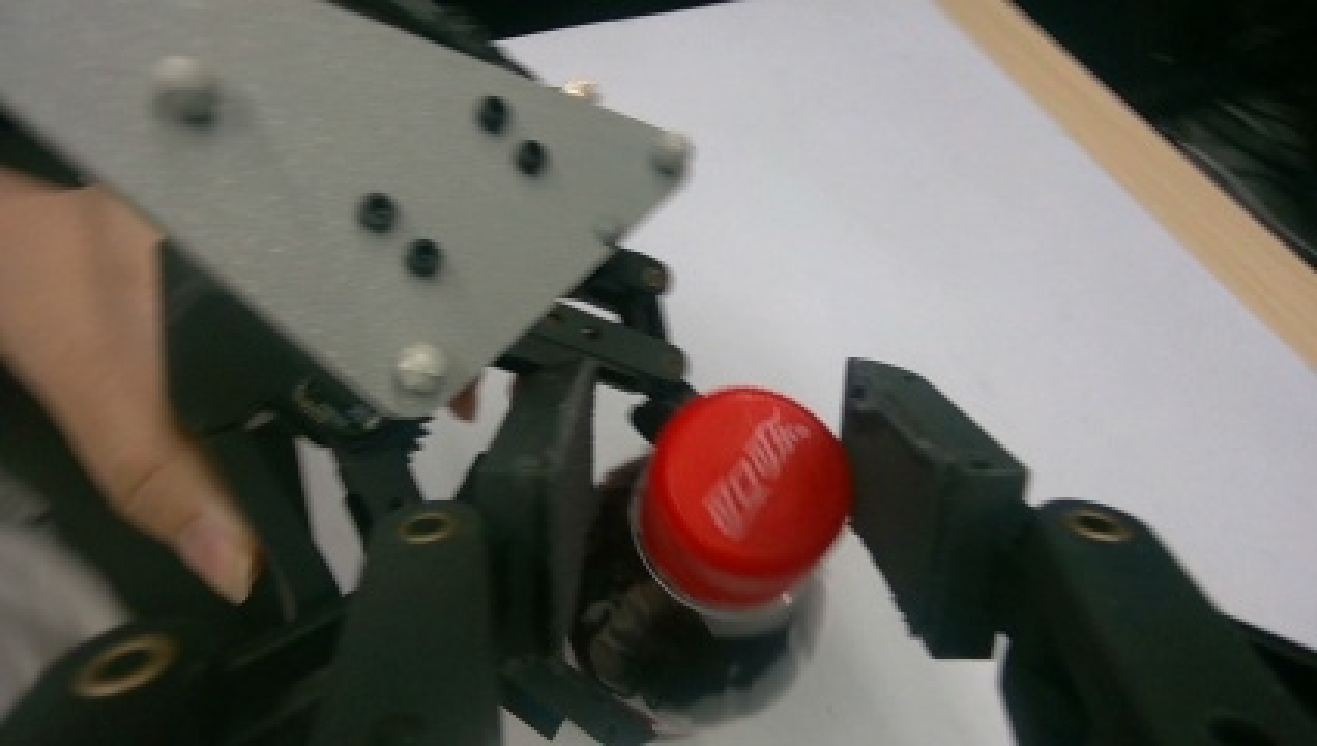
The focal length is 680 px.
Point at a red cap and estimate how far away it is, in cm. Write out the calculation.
Location: (747, 489)
Edge pixels: (679, 588), (800, 407)
Size in the image = √((800 - 679)² + (588 - 407)²) = 218 px
True size ≈ 2.9 cm
Distance = focal length × true size / size in the image = 680 × 2.9 / 218 = 9.0 cm
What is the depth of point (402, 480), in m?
0.114
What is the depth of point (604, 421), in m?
0.311
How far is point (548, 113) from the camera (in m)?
0.078
